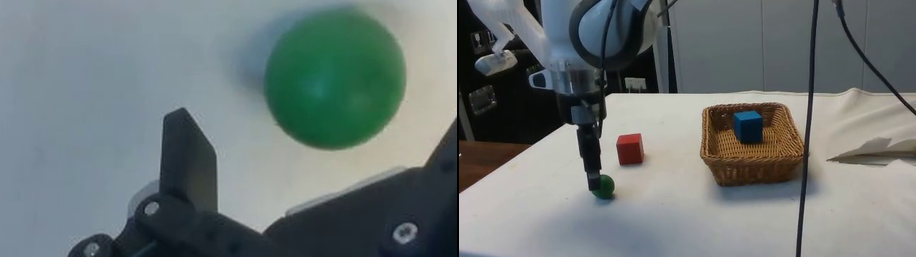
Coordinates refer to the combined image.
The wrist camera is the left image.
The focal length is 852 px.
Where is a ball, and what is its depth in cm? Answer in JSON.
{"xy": [335, 79], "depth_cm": 24.7}
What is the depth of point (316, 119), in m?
0.256
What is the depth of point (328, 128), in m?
0.257
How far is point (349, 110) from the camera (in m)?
0.251
